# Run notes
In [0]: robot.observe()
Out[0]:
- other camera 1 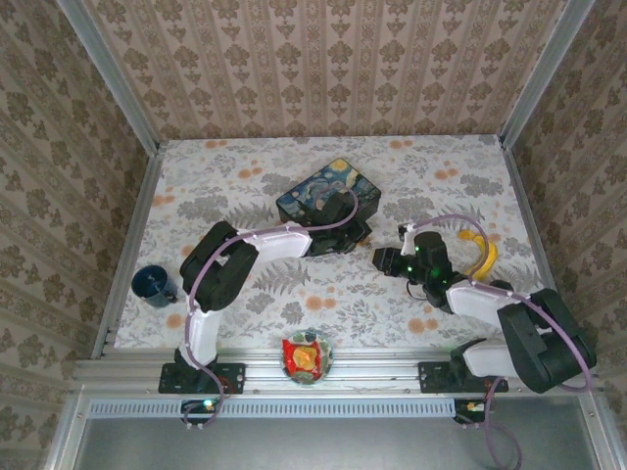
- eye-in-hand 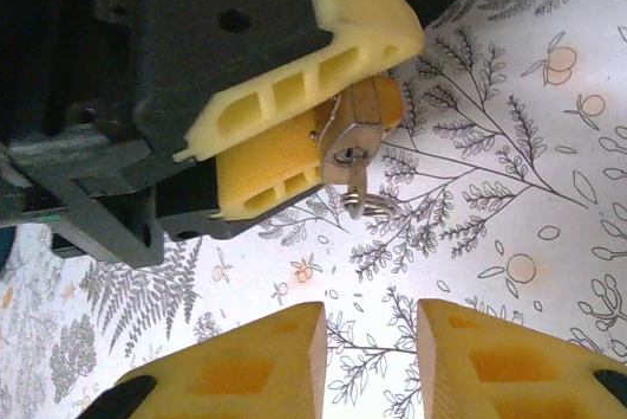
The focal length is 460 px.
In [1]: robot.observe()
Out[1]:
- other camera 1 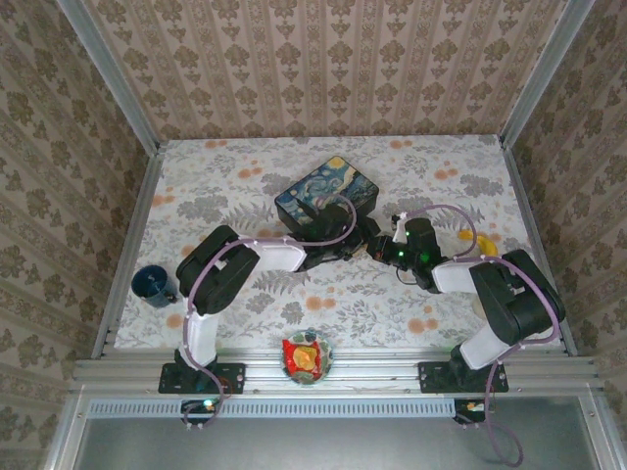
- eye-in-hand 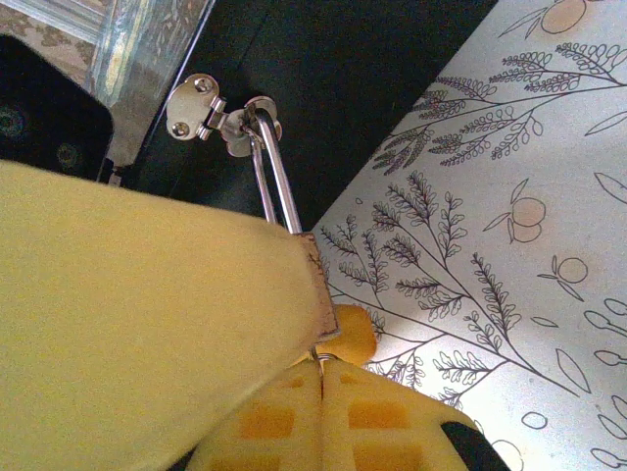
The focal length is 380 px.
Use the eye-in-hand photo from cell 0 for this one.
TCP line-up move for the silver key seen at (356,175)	0.1 inches left / 0.4 inches up
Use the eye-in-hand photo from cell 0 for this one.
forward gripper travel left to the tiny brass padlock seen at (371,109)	1.3 inches
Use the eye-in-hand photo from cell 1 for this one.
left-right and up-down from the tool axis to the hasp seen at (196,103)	1.6 inches left / 2.3 inches up
